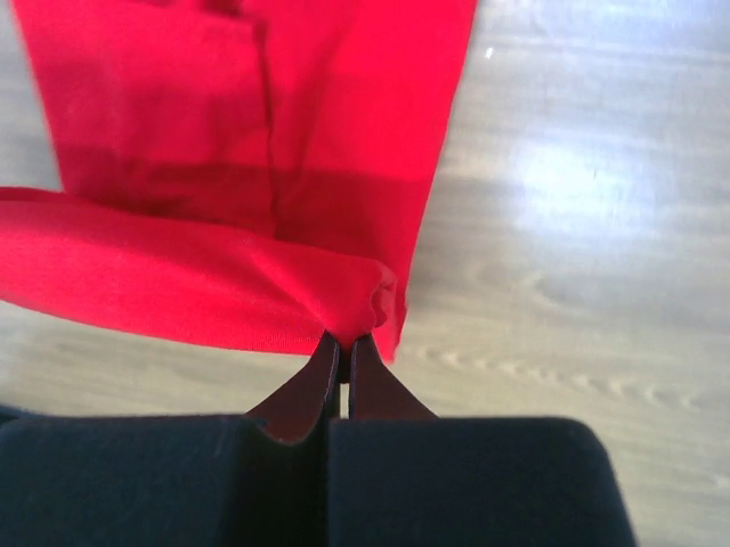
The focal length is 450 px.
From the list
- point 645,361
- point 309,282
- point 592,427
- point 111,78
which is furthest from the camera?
point 592,427

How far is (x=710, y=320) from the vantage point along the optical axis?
0.255 meters

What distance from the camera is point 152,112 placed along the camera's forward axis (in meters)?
0.240

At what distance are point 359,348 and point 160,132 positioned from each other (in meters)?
0.195

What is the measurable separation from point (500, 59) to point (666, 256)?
13.9 cm

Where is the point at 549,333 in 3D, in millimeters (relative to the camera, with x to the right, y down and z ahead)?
(114, 36, 282)

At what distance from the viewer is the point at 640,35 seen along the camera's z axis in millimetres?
190

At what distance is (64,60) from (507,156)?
24.2cm

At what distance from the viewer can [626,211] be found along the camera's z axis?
0.231 m

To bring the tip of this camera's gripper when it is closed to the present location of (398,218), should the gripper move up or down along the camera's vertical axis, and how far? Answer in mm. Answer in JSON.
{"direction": "up", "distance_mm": 52}

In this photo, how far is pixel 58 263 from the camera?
152mm

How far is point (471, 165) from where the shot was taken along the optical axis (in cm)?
23.4

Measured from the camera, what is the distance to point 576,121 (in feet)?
0.697

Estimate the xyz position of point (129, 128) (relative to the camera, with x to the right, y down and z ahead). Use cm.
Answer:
(-13.2, -8.2, 24.6)

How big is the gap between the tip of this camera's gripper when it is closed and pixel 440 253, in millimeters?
131

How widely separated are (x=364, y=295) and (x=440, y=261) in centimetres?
14.4

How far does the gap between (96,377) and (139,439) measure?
0.445 metres

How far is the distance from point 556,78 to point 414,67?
65 mm

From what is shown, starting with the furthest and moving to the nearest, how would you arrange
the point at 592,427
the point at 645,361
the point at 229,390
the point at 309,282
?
the point at 229,390 → the point at 592,427 → the point at 645,361 → the point at 309,282

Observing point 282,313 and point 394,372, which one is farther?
point 394,372

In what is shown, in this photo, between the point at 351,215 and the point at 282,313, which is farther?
the point at 351,215

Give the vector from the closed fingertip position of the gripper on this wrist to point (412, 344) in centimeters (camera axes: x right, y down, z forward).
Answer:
(3.6, 2.8, 15.9)

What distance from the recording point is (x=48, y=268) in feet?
0.503

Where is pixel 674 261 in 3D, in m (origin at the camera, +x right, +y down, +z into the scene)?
(0.166, -0.008, 0.240)

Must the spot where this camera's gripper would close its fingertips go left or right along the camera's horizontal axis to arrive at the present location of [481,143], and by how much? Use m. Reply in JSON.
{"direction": "right", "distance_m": 0.064}

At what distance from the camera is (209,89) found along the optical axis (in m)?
0.230

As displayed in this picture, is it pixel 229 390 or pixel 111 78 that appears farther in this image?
pixel 229 390
